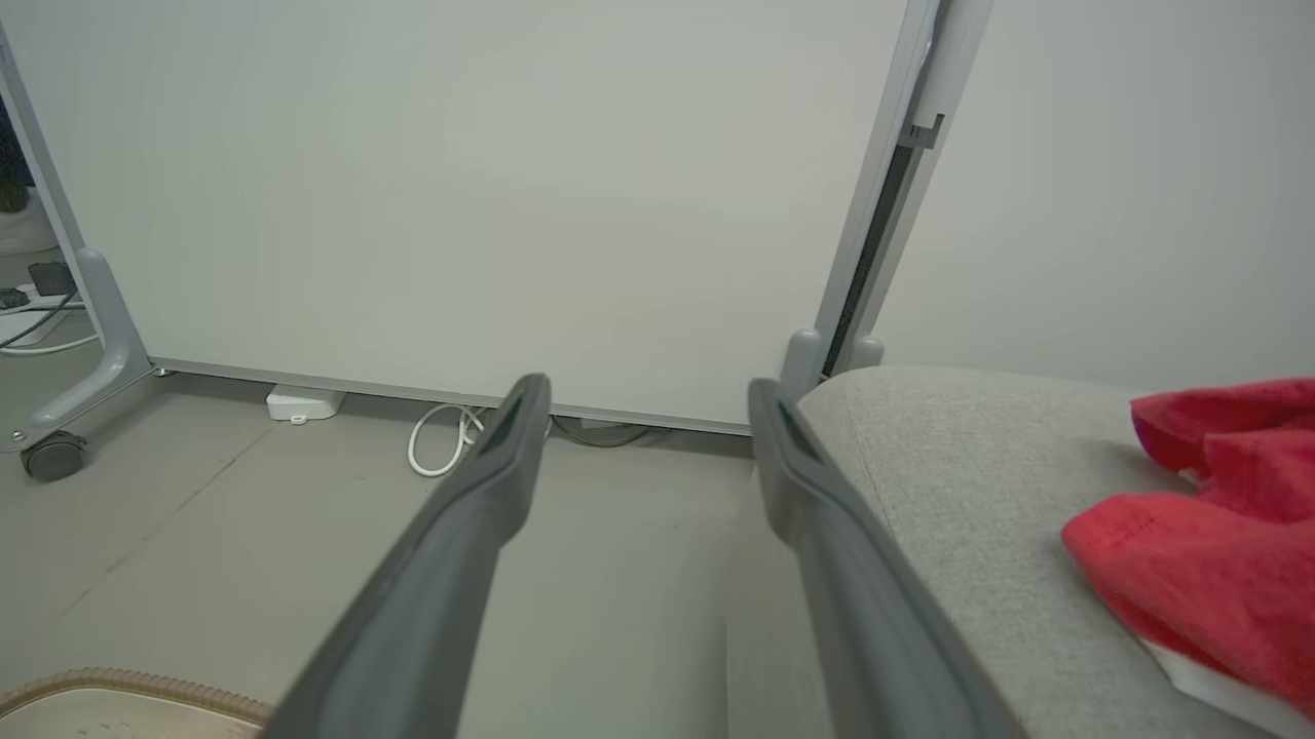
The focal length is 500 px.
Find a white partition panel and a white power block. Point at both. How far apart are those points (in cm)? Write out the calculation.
White partition panel: pixel (461, 185), depth ≈ 56.5 cm
White power block: pixel (304, 403), depth ≈ 74.3 cm
Offset in the image plane ≈ 40.0 cm
Depth offset = 74.3 - 56.5 = 17.8 cm
Straight-line distance = √(offset in the image plane² + depth offset²) = √(40.0² + 17.8²) = 43.8 cm
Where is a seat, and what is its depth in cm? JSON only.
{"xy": [956, 482], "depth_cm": 25.2}
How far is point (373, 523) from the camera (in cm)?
60.9
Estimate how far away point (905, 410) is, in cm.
31.4
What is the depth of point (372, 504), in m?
0.633
